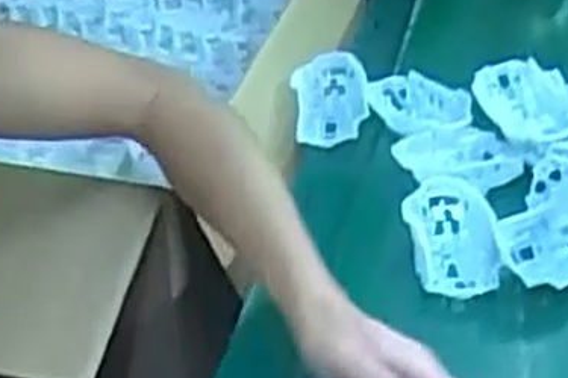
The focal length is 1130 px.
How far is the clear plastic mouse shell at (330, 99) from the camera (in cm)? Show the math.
Edges: (329, 52), (329, 148)
True span ≈ 8.8 cm
Span in pixels = 148 − 52 = 96 px
Distance from the camera = focal length × true span / span in pixels = 1130 × 8.8 / 96 = 103.6 cm
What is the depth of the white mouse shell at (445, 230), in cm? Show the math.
Edges: (451, 176), (451, 299)
True span ≈ 9.5 cm
Span in pixels = 299 − 176 = 123 px
Distance from the camera = focal length × true span / span in pixels = 1130 × 9.5 / 123 = 87.3 cm
